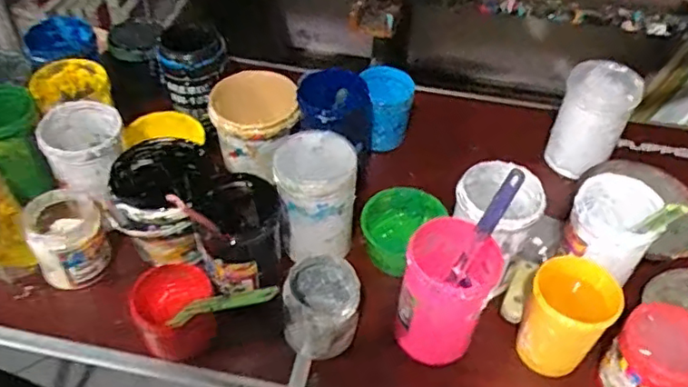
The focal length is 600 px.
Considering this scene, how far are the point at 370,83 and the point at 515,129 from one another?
24.7 centimetres

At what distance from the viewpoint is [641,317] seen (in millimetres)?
652

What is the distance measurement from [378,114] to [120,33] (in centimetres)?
46.6

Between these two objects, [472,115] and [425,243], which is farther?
[472,115]

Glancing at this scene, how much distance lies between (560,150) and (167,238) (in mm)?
606

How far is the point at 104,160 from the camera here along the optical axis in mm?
750

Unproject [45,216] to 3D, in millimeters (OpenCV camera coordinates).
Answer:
(-395, 31, 796)

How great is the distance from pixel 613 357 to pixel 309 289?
356 mm

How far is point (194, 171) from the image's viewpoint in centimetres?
84.6

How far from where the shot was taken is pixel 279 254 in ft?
2.602

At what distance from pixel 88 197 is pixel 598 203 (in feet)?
2.144

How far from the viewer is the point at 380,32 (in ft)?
4.069

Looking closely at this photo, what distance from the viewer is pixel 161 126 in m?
0.937

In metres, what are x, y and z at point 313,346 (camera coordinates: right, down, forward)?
(-0.035, 0.177, 0.696)

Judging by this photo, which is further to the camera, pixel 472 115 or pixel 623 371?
pixel 472 115

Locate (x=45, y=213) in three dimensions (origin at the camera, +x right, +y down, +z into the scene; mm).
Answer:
(-394, 26, 794)

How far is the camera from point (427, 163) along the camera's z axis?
98.2cm

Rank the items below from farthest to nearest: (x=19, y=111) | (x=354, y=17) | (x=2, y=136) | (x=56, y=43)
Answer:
1. (x=354, y=17)
2. (x=56, y=43)
3. (x=19, y=111)
4. (x=2, y=136)

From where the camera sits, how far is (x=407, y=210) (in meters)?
0.849

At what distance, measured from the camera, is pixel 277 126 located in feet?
2.723

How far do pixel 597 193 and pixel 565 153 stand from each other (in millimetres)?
201

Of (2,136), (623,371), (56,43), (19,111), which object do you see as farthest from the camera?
(56,43)
